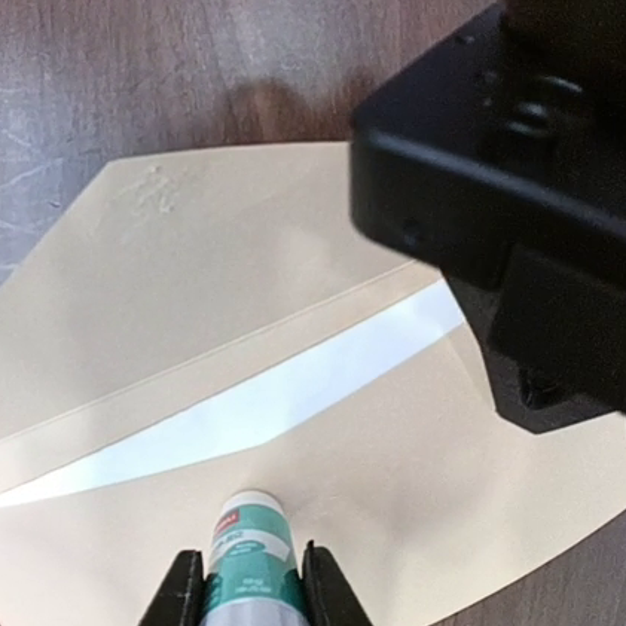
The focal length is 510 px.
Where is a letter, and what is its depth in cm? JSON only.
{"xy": [250, 403], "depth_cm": 13.1}
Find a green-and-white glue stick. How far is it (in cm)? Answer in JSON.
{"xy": [247, 574], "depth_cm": 7.9}
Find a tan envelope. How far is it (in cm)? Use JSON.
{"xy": [131, 292], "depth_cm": 13.1}
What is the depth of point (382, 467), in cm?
13.1
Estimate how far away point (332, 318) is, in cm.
12.9
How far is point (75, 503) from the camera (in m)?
0.133
